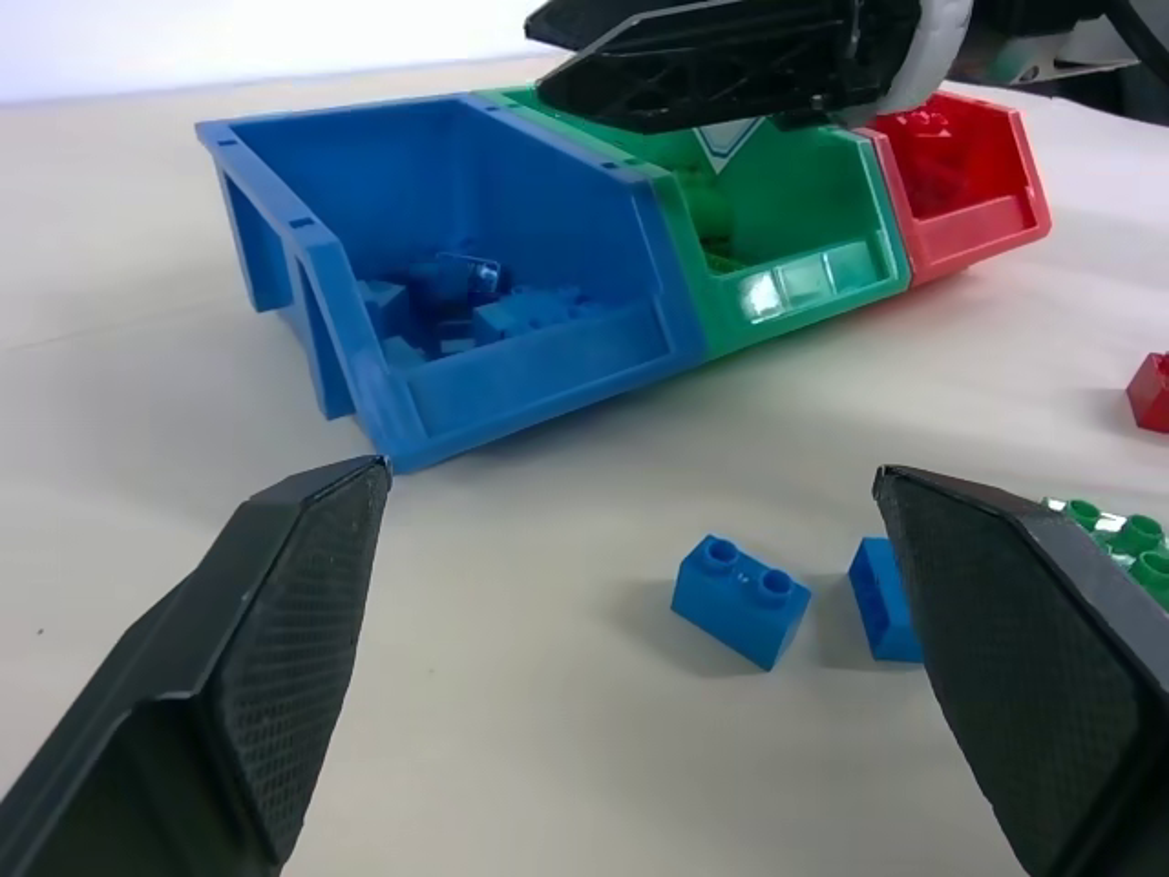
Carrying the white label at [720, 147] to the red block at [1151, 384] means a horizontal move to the right in the frame.
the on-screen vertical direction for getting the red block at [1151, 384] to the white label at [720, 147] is up
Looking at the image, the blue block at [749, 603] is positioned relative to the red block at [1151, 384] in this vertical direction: down.
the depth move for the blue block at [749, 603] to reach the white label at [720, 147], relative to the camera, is farther
